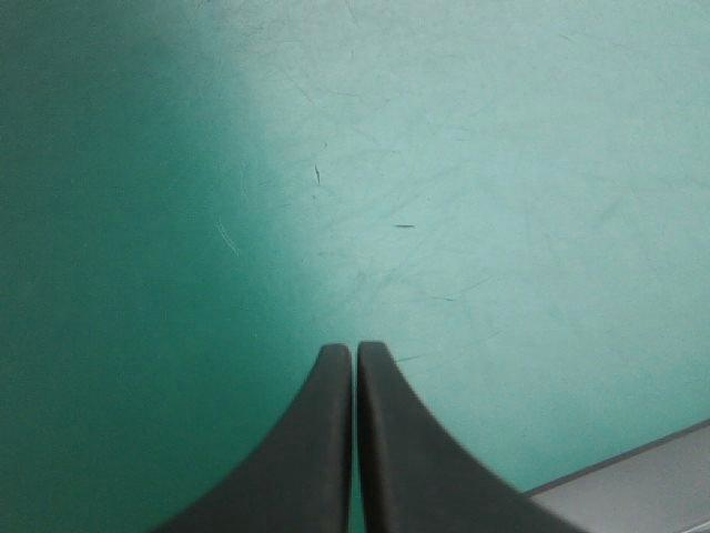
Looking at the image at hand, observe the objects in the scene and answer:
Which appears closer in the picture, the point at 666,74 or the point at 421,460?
the point at 421,460

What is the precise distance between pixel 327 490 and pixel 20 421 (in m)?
0.231

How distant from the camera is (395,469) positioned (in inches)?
2.81

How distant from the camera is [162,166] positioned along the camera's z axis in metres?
0.267

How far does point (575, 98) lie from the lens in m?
0.273

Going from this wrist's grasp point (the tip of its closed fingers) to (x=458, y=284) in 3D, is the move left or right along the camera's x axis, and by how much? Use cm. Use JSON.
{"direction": "right", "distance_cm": 4.9}

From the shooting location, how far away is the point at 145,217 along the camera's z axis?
262mm

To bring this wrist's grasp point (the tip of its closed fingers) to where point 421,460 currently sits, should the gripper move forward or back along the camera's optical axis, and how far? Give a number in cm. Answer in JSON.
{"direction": "back", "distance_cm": 4.6}

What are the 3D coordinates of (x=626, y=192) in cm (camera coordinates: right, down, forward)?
(13.1, -2.2, 26.3)

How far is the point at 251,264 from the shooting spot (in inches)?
10.11

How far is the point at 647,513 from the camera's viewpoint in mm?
231

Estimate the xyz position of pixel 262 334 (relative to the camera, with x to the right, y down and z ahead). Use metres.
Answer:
(-0.040, 0.043, 0.250)

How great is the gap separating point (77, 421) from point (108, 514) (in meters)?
0.041

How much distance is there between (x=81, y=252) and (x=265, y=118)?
107mm

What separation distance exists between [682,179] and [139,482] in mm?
283

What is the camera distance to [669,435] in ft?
0.787

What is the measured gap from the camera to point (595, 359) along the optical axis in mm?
247

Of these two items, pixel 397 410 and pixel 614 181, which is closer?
pixel 397 410

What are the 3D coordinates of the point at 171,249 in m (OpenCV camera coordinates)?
(-0.084, 0.005, 0.258)

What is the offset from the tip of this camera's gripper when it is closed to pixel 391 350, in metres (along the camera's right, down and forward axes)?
(0.017, 0.019, 0.129)

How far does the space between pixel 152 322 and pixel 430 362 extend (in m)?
0.128

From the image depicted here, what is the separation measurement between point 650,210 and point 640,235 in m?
0.014

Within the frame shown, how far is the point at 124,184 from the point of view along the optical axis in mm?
265

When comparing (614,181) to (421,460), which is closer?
(421,460)

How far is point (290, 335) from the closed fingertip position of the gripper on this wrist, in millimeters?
134
